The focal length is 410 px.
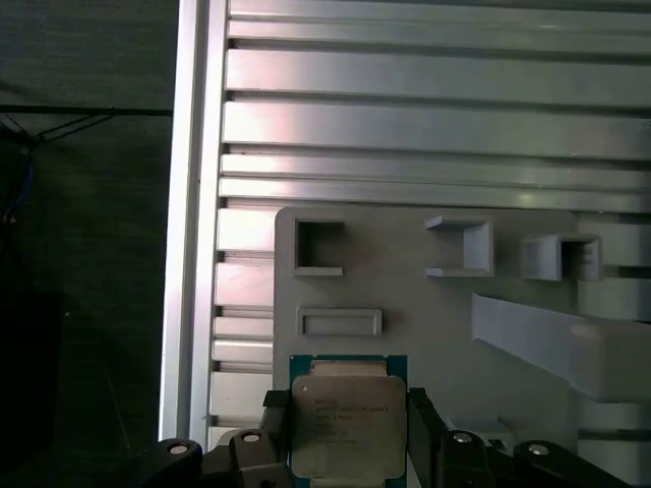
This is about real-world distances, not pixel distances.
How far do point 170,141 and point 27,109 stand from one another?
0.337 meters

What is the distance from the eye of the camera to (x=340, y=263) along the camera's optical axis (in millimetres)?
289

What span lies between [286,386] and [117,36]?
4.284 ft

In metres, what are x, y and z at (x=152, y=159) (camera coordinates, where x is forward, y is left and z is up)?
(1.160, 0.494, 0.257)

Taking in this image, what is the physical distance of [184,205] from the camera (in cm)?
29.6

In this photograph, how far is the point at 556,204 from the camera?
0.971ft

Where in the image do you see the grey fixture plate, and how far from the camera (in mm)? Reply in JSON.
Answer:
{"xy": [427, 315], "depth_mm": 287}

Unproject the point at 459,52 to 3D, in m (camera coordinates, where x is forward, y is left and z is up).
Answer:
(0.300, -0.102, 0.147)

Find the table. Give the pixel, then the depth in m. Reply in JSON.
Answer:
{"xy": [407, 132], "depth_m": 0.298}

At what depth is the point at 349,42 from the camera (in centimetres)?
30.0

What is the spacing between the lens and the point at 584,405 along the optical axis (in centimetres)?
29.2

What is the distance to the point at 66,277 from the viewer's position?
114.9cm

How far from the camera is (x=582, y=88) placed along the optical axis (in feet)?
0.979

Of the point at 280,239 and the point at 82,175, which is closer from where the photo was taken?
the point at 280,239

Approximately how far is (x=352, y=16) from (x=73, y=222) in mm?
1139

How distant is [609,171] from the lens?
0.297m

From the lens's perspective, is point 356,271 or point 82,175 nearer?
point 356,271

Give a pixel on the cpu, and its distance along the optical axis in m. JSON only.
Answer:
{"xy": [346, 432], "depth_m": 0.149}

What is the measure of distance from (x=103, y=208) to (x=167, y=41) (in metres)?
0.532

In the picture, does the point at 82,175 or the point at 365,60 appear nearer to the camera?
the point at 365,60
